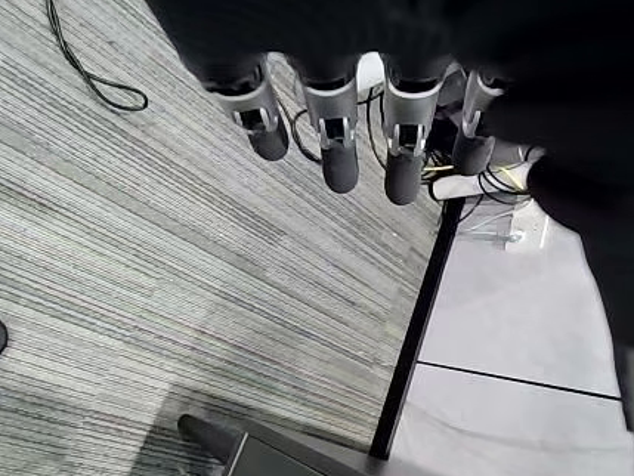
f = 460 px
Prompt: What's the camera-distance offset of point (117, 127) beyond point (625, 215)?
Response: 62.4 cm

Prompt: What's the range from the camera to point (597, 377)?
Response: 66.5 cm

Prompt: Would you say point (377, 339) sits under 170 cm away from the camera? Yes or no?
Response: yes

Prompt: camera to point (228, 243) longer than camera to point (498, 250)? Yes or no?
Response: no

